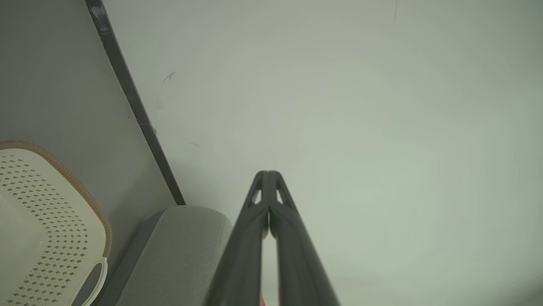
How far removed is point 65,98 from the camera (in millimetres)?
525

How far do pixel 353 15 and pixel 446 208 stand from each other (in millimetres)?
936

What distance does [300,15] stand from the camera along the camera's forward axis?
59.8cm

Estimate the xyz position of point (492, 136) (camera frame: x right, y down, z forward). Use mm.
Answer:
(781, -94, 687)

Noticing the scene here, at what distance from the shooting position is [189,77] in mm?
680

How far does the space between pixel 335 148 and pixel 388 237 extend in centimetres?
61.8

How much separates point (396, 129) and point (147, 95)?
90.8 centimetres

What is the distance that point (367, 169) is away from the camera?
2.791 ft

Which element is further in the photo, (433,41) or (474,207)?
(474,207)

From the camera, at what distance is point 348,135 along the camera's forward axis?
0.78 m

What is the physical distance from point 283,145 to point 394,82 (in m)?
0.44

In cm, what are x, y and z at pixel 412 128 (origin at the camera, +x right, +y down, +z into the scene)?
(53.0, -12.7, 76.2)

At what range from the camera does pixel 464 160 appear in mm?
789

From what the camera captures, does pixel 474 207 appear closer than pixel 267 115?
No

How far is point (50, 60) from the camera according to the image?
0.48 metres

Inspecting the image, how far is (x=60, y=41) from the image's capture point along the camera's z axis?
50.7 cm

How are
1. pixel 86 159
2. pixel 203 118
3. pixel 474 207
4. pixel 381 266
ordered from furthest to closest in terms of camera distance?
1. pixel 381 266
2. pixel 474 207
3. pixel 203 118
4. pixel 86 159

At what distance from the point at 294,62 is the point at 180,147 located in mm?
531

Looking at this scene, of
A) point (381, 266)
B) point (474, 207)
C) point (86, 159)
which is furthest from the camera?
point (381, 266)

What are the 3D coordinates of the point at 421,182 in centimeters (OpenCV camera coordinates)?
(64.6, 8.7, 87.5)

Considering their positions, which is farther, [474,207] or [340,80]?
[474,207]

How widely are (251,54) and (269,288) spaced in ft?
4.22

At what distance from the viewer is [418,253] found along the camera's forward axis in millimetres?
1127
